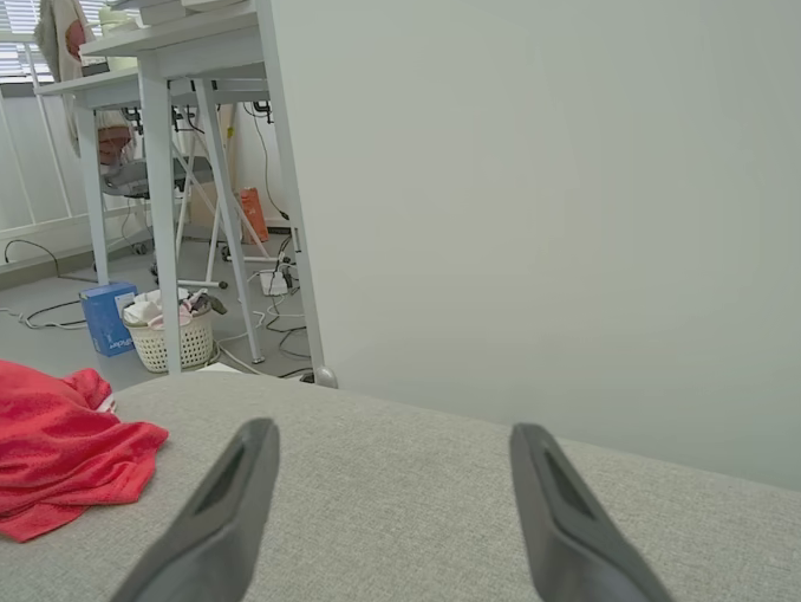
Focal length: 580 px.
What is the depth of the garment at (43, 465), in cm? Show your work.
True span ≈ 11.9 cm
Edge pixels: (5, 360), (66, 525)
Apparent span = √((66 - 5)² + (525 - 360)²) = 176 px
Depth = focal length · true span / apparent span = 580 · 11.9 / 176 = 39.2 cm
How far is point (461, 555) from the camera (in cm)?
31.2
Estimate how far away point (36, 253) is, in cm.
299.4
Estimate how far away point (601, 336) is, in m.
0.60
